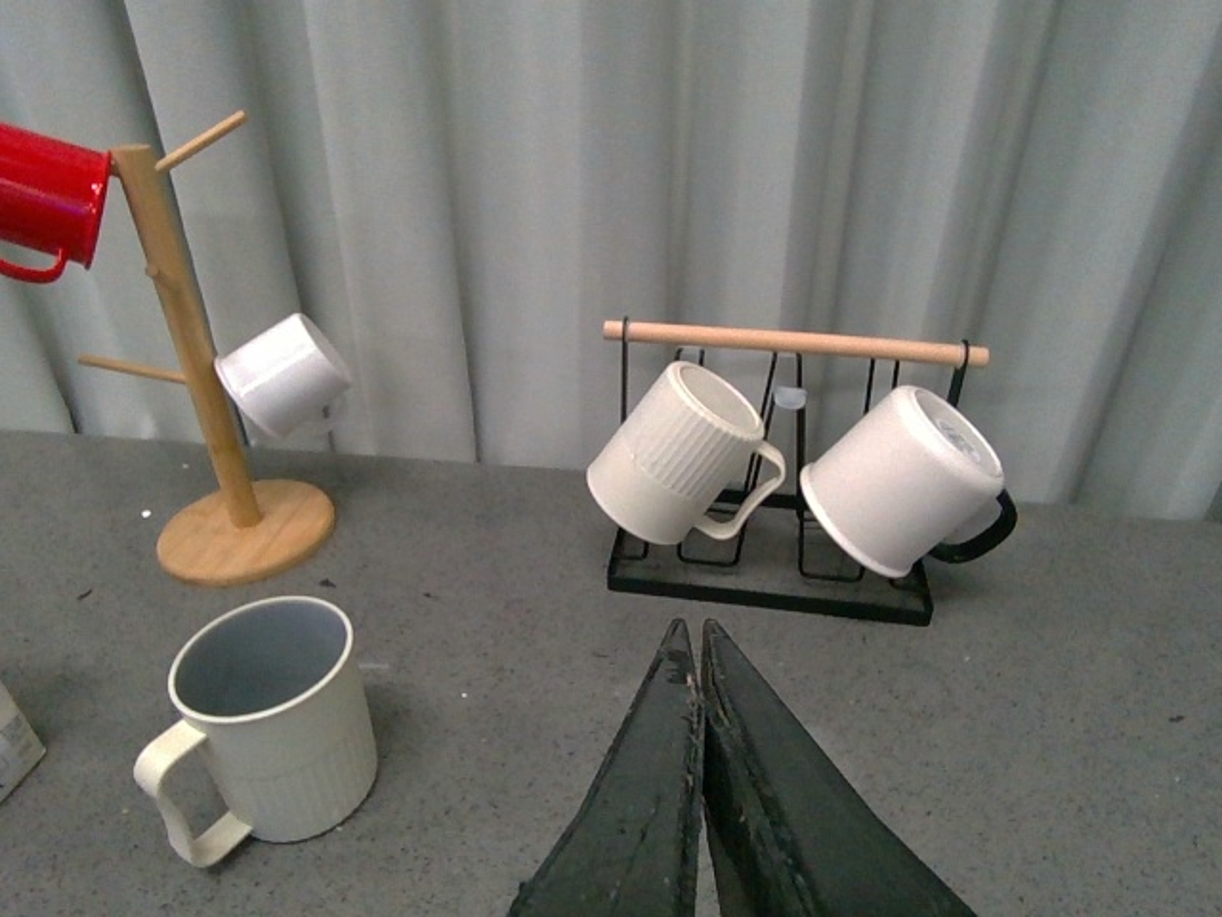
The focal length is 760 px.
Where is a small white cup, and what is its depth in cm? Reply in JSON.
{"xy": [287, 373], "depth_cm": 52.5}
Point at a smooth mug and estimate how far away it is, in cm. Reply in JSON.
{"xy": [909, 478], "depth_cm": 43.6}
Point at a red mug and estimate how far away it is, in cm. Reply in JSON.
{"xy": [52, 180], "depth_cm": 42.1}
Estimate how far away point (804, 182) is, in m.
0.552
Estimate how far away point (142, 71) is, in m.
0.561
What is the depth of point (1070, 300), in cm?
58.1
